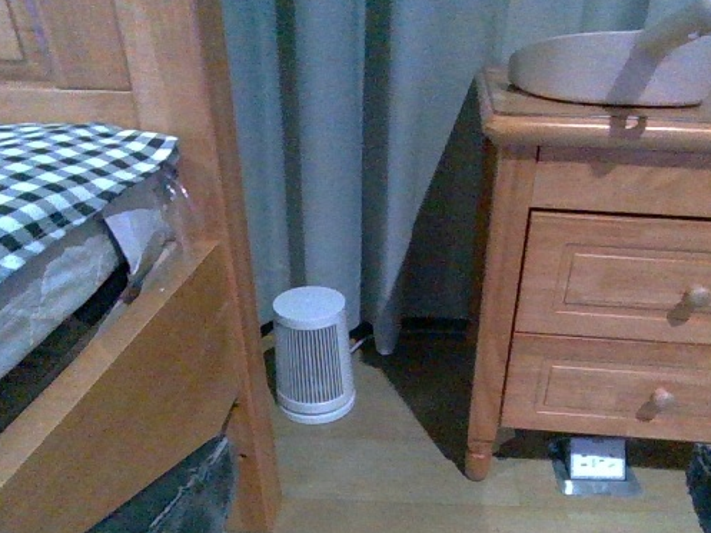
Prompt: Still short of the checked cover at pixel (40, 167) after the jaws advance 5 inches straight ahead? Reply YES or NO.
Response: YES

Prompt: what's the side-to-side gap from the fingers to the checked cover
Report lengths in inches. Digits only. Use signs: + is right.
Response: -9.7

